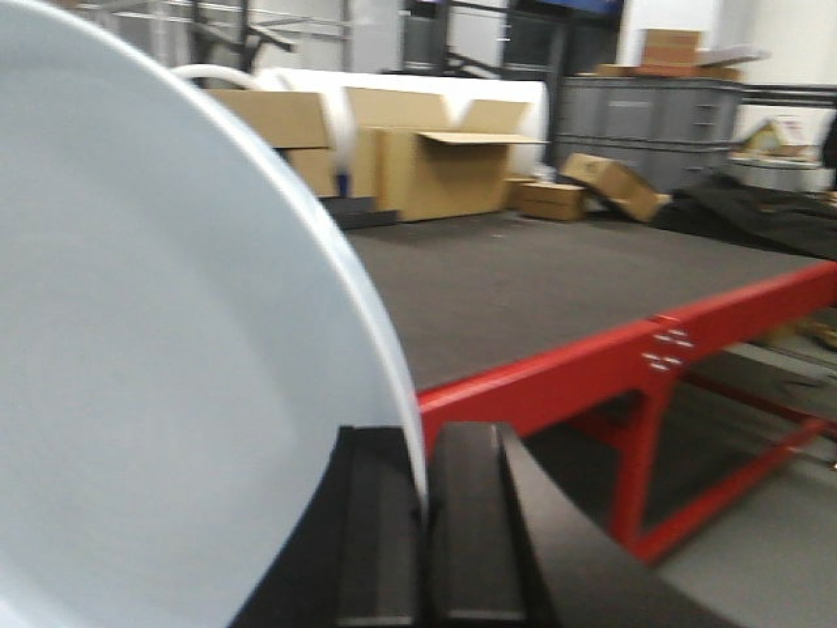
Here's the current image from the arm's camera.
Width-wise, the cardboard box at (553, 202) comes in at 11.4 cm.
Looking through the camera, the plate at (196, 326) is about 14.2 cm away.
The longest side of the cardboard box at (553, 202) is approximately 21.1 cm.
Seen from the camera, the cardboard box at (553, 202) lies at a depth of 205.8 cm.
